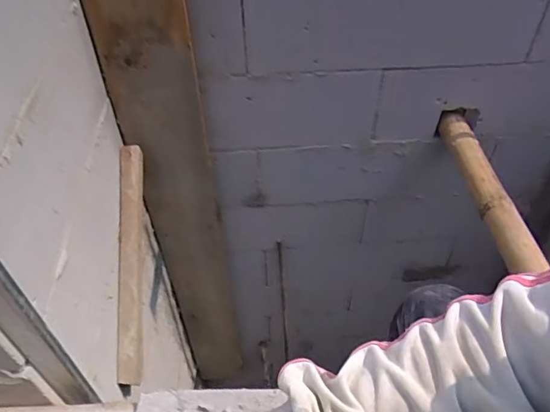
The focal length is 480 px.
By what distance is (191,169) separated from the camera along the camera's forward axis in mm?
1161

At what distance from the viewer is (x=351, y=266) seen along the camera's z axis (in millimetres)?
1571

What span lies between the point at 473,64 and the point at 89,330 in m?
0.93

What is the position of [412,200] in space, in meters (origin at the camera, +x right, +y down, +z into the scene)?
(0.382, -0.014, 1.328)

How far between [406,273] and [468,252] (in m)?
0.21

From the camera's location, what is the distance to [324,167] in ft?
3.99

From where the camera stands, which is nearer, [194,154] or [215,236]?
[194,154]

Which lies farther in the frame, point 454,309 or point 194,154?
point 194,154

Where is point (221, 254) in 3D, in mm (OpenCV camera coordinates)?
(-159, 144, 1433)

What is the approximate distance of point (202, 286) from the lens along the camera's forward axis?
5.080 ft

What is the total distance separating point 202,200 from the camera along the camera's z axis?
1.24 meters

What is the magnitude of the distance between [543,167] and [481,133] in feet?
0.79

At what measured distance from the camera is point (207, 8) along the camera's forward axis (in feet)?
2.87

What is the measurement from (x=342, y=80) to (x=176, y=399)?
718 millimetres

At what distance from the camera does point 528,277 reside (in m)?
0.33

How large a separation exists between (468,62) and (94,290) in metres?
0.89

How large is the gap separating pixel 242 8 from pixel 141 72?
233 mm

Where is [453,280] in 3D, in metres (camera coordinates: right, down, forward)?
(0.598, 0.248, 1.596)

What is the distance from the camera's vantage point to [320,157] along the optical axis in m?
1.19

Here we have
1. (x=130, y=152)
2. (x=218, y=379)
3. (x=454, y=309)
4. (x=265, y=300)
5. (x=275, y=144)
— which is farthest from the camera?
(x=218, y=379)

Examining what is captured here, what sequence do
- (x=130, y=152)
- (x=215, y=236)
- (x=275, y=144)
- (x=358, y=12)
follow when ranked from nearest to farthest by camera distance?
(x=358, y=12) < (x=130, y=152) < (x=275, y=144) < (x=215, y=236)

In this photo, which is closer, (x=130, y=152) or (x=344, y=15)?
(x=344, y=15)

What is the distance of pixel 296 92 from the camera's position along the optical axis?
104.6 cm
